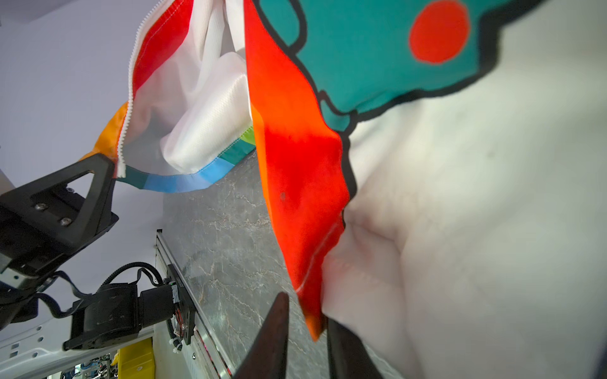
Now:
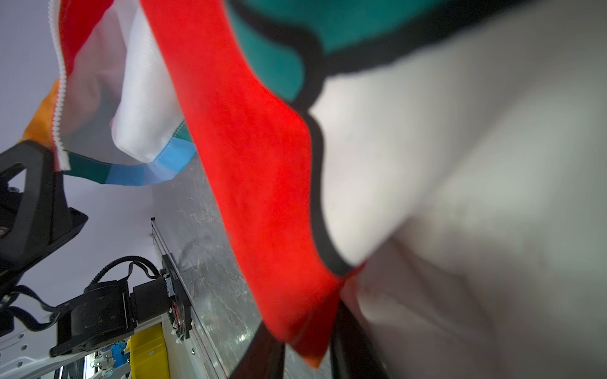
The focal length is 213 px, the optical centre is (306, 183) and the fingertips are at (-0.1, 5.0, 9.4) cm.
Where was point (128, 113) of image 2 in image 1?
[190, 137]
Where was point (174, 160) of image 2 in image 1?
[212, 174]
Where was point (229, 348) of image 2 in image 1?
[237, 340]
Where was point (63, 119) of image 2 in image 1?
[126, 138]
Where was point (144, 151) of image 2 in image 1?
[192, 165]
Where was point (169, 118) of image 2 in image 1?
[220, 143]
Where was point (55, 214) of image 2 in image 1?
[104, 212]
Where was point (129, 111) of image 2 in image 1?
[191, 136]
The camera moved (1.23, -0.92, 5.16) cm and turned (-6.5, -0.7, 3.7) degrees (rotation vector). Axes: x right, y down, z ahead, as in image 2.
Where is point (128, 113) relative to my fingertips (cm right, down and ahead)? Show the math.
Same point in image 1: (190, 137)
Lens distortion: small
Without the rotation = (190, 137) rotated by (6.5, 0.7, -3.7) degrees = (186, 119)
Parallax in x = 186 - 128 = 58 px
Pixels from centre = 186 - 306 = -120 px
Depth = (focal length * move right - pixels from centre * move ahead) / parallax = (213 * 1.23 - (-120) * 5.16) / 58 = (261.99 - (-619.2)) / 58 = 881.19 / 58 = 15.2 cm
Right of the camera ≈ -12.7 cm
Down from the camera ≈ -4.7 cm
Offset = (right, down, depth) - fingertips = (-12.7, -4.7, 15.2) - (-0.1, 5.0, 9.4) = (-12.6, -9.7, 5.8) cm
If I closed now, would that point be between the fingertips? no
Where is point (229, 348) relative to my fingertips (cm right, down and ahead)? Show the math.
Same point in image 1: (237, 340)
Lens distortion: small
Without the rotation = (237, 340) rotated by (6.5, 0.7, -3.7) degrees = (253, 309)
Parallax in y = 309 - 348 = -39 px
Pixels from centre = 309 - 183 = 126 px
Depth = (focal length * move down - pixels from centre * move ahead) / parallax = (213 * (-0.92) - 126 * 5.16) / (-39) = (-195.96 - 650.16) / (-39) = -846.12 / (-39) = 21.7 cm
Right of the camera ≈ -7.9 cm
Down from the camera ≈ 15.8 cm
Offset = (right, down, depth) - fingertips = (-7.9, 15.8, 21.7) - (-0.1, 5.0, 9.4) = (-7.8, 10.8, 12.3) cm
If I closed now, would that point be between the fingertips? no
